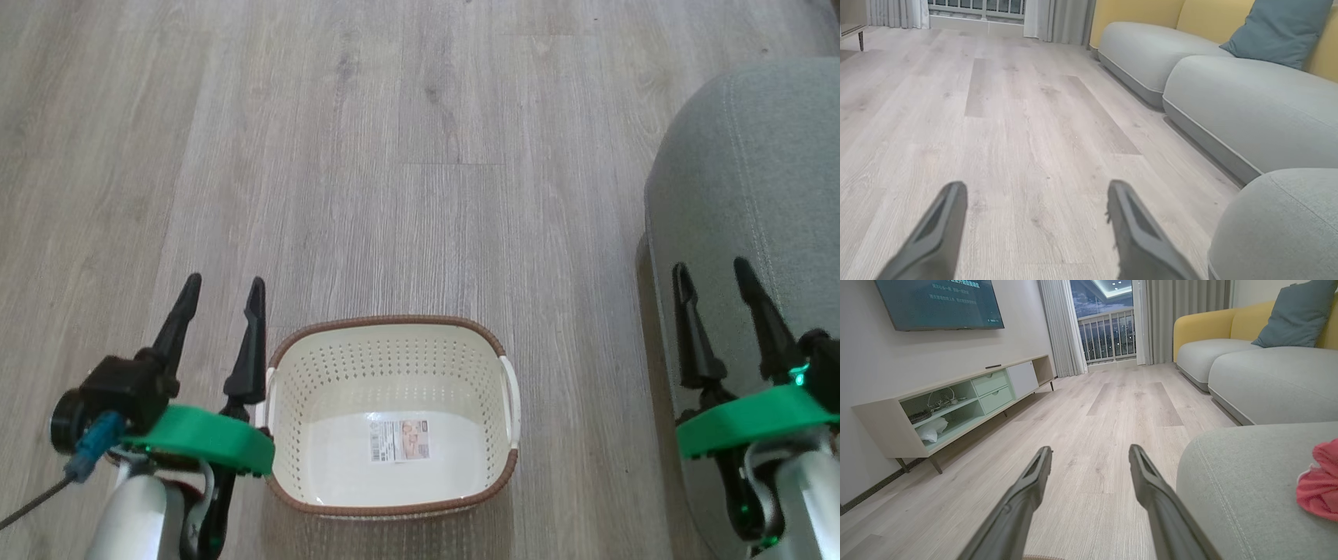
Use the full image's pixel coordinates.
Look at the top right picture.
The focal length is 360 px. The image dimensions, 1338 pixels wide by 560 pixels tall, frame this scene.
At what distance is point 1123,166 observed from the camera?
1339 millimetres

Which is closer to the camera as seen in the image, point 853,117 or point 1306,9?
point 853,117

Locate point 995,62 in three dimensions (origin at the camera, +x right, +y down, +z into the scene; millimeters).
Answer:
(-670, -555, 2512)

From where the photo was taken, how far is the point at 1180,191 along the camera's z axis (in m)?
1.249

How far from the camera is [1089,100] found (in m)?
2.032

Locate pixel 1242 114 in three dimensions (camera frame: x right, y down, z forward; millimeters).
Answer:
(540, -88, 1347)

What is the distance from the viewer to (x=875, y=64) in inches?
79.24

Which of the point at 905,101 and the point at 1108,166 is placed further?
the point at 905,101

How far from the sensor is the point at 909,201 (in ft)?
3.044

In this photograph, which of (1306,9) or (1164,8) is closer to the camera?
(1306,9)

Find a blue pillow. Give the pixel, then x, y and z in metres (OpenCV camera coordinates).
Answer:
(1280, 16), at (0.913, -0.594, 1.824)

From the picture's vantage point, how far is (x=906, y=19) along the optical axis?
3.133 meters

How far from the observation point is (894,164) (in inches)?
42.46

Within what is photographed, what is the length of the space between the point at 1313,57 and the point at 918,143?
1.762m

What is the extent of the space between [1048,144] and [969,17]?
2704mm

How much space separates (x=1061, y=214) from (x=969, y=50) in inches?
82.65

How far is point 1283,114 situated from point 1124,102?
102.0 cm

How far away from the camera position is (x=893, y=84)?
1.733 meters
